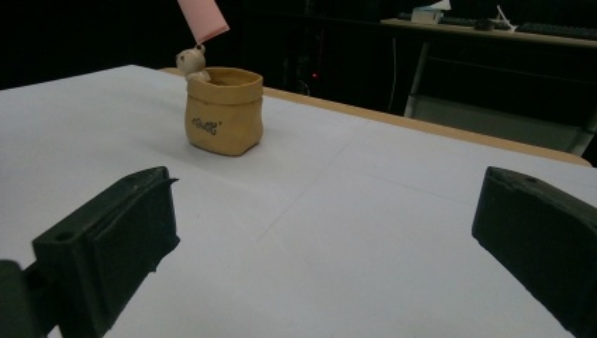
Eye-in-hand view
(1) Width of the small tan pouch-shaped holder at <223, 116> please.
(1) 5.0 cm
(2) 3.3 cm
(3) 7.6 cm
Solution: 3
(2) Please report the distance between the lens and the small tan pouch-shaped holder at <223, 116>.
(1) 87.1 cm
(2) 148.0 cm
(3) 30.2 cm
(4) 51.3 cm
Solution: 3
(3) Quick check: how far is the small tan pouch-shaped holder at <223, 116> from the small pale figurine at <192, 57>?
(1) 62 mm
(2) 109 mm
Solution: 1
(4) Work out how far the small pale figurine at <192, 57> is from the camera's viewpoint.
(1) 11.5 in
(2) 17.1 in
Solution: 1
